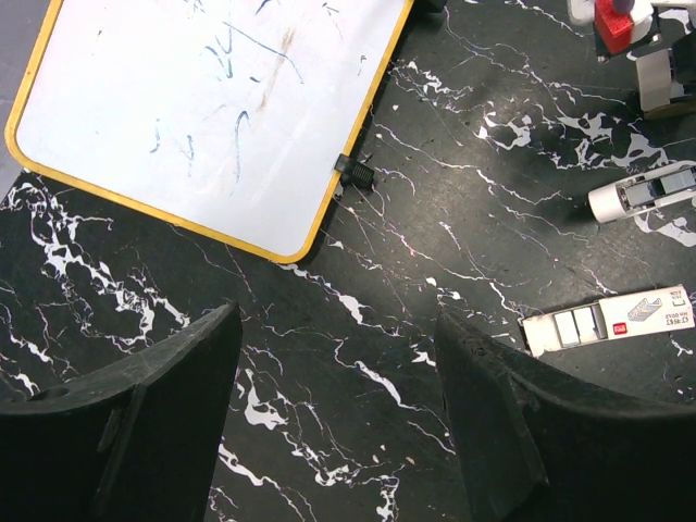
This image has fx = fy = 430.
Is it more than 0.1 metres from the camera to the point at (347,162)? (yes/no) Yes
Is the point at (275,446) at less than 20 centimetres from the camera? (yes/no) No
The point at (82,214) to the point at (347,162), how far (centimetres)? 27.8 centimetres
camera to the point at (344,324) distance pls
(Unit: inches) 14.2 inches
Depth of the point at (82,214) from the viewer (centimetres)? 41.7 centimetres
